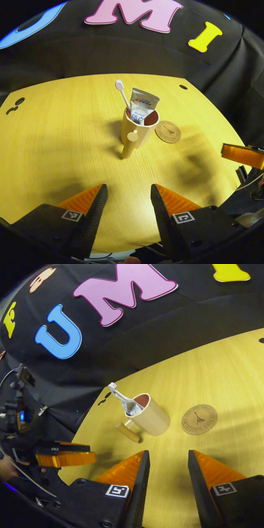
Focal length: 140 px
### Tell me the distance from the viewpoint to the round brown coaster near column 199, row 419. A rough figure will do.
284 millimeters

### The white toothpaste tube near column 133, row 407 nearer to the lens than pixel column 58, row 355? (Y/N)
Y

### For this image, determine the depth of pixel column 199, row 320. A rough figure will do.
423 millimeters

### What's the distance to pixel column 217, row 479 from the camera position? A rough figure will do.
68 millimeters

